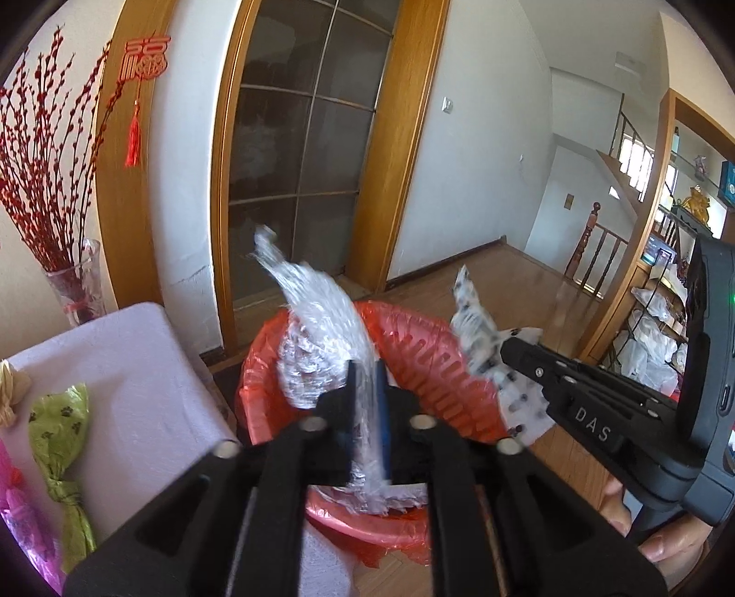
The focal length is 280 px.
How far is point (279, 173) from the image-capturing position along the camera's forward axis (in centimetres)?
117.6

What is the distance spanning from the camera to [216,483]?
0.052 m

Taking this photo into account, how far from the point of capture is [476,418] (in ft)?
1.033

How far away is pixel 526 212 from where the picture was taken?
3.984m

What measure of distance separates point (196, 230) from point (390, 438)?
90.4 centimetres

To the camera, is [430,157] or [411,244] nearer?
[430,157]

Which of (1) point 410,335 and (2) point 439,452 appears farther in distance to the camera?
(1) point 410,335

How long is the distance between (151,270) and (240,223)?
55.9 cm

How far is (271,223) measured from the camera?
129.6 cm

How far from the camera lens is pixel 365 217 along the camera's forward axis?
63.77 inches

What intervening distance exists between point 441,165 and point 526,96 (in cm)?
186.4

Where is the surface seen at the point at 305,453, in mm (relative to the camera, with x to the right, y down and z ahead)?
(-17, 42, 68)

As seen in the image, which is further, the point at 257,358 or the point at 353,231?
the point at 353,231

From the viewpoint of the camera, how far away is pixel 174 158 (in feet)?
1.903

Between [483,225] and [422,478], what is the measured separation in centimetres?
297.6

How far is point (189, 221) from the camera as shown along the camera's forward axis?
0.720 meters

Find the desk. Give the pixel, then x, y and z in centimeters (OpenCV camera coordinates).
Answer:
(138, 368), at (-23.3, 7.0, 21.3)

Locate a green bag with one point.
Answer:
(58,427)

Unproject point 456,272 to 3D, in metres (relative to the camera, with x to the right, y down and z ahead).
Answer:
(0.790, -0.241, 2.352)
